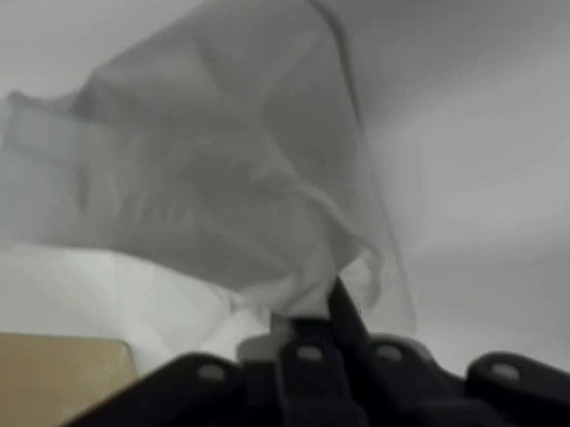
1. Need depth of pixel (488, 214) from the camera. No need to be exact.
7 inches
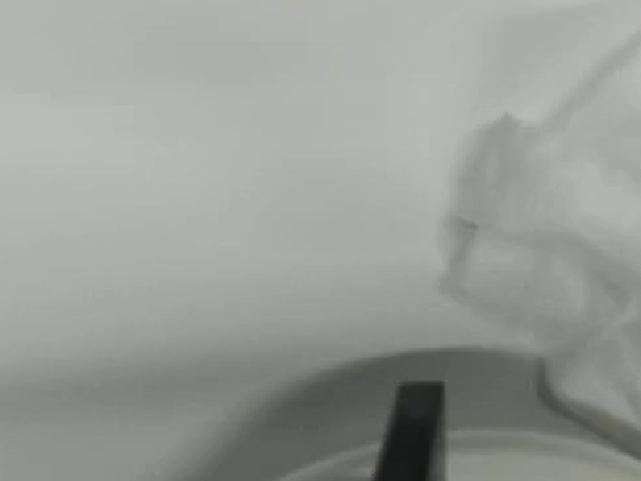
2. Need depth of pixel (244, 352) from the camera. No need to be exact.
8 inches
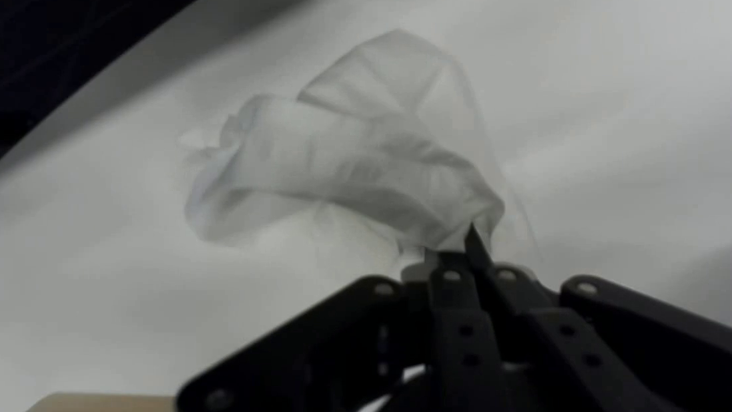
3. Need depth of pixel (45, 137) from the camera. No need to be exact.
8 inches
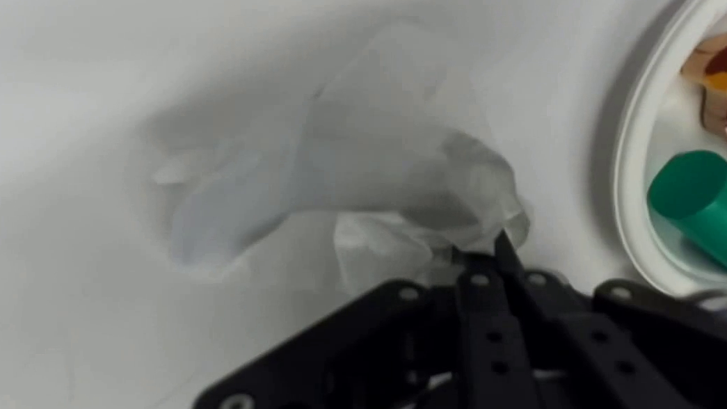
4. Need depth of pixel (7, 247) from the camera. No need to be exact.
7 inches
